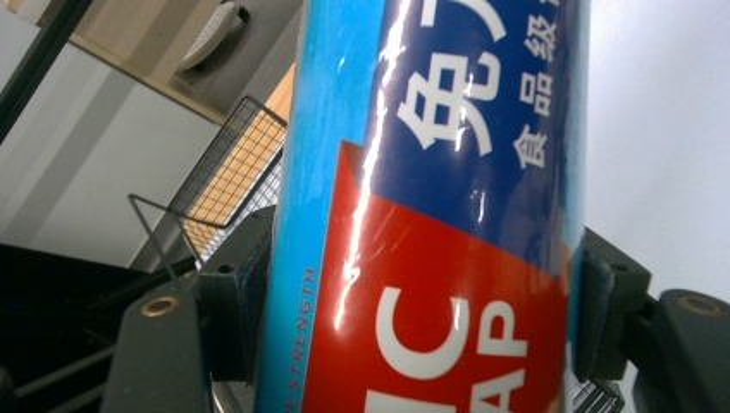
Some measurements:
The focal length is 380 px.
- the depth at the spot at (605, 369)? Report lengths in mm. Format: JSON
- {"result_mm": 76}
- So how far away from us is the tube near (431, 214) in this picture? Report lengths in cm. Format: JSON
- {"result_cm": 5.9}
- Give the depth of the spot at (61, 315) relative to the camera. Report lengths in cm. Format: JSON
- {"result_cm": 107.7}
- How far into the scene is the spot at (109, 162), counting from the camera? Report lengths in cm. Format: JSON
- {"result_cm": 114.4}
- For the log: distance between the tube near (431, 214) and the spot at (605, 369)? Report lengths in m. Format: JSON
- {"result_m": 0.053}
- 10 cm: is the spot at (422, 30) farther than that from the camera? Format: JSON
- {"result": false}
